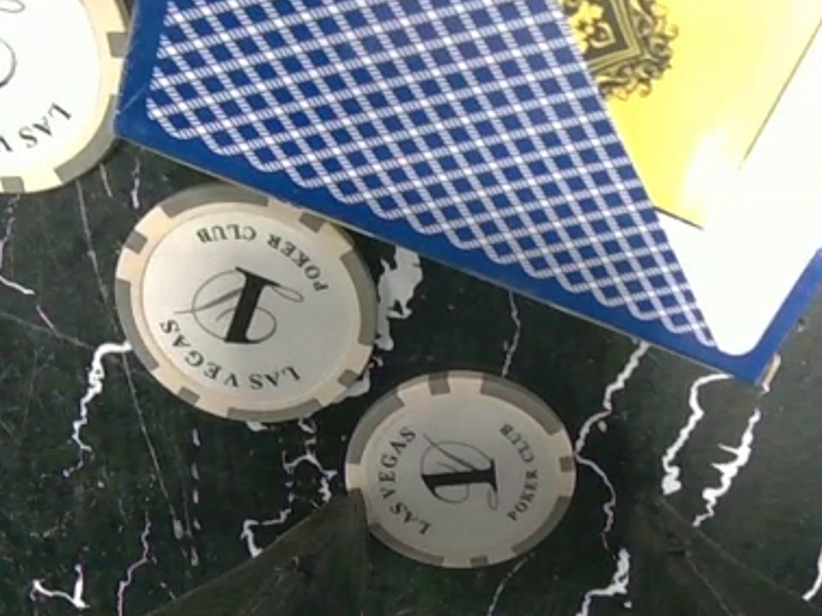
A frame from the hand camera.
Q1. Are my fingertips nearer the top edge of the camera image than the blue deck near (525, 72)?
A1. Nope

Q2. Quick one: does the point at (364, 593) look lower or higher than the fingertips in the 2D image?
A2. Lower

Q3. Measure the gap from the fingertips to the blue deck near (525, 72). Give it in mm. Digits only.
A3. 77

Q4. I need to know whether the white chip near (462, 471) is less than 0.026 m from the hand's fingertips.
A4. Yep

